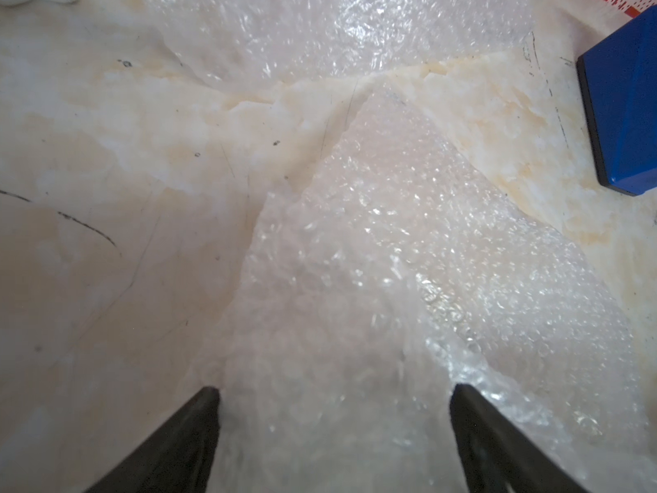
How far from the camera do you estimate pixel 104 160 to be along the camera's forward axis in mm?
122

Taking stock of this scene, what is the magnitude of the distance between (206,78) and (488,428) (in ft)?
0.59

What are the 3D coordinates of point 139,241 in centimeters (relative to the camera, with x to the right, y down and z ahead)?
(-8.1, -0.2, 12.1)

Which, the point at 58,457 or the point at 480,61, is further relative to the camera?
the point at 480,61

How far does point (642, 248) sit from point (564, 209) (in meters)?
0.13

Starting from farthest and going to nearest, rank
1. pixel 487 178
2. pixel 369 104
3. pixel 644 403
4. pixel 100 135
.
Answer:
1. pixel 644 403
2. pixel 487 178
3. pixel 369 104
4. pixel 100 135

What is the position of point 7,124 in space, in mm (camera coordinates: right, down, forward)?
(-128, -46, 112)

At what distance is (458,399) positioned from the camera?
9.0 cm

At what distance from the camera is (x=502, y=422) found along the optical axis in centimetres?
7.4

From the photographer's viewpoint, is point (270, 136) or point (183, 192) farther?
point (270, 136)

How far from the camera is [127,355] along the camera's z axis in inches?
4.42

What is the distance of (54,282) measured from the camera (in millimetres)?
109

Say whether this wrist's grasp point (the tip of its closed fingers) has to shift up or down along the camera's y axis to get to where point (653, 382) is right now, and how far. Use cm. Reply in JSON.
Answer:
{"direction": "down", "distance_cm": 6.5}

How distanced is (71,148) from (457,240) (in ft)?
0.69

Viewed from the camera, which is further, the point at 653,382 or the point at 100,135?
the point at 653,382

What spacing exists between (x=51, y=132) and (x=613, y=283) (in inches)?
15.98

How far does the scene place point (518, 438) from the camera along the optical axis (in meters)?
0.07

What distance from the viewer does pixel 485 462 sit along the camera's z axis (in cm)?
7.7

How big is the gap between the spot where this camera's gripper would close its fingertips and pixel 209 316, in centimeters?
6.6

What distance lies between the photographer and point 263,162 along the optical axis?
0.15 meters

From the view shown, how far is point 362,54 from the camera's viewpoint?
169mm

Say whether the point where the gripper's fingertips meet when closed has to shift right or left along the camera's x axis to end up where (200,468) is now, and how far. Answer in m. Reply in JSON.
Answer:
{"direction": "left", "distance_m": 0.042}

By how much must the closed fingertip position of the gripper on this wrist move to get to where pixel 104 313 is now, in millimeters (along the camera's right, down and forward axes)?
(-92, -25, 16)

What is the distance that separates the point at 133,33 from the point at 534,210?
0.29m

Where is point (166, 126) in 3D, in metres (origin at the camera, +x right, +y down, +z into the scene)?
(-0.077, -0.054, 0.133)

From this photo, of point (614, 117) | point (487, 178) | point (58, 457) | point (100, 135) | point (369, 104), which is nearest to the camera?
point (58, 457)

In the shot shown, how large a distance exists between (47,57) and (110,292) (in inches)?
3.94
